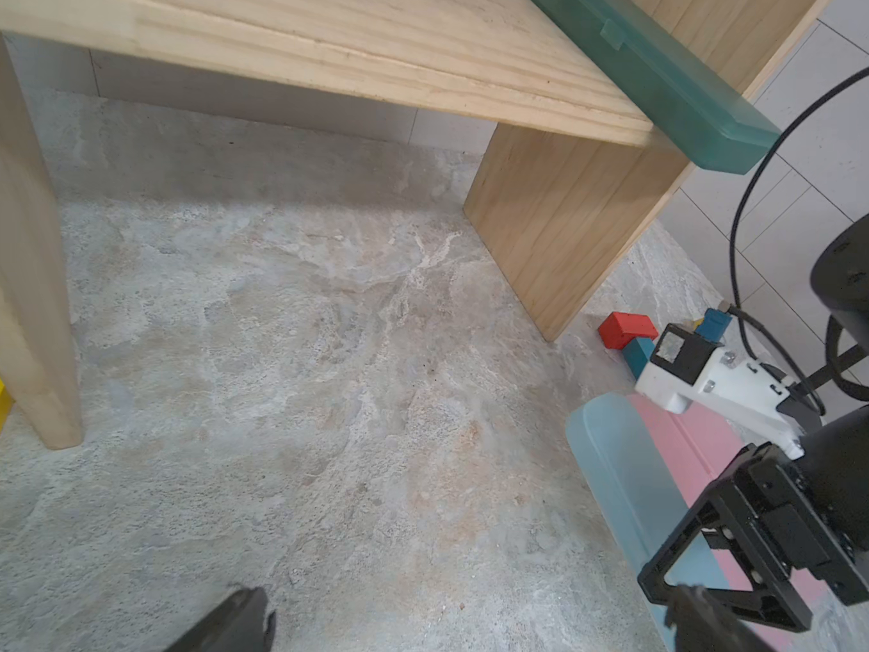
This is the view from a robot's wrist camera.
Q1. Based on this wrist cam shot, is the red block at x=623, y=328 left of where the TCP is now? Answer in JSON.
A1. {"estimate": false}

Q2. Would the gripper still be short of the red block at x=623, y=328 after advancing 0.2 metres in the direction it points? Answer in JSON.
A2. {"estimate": true}

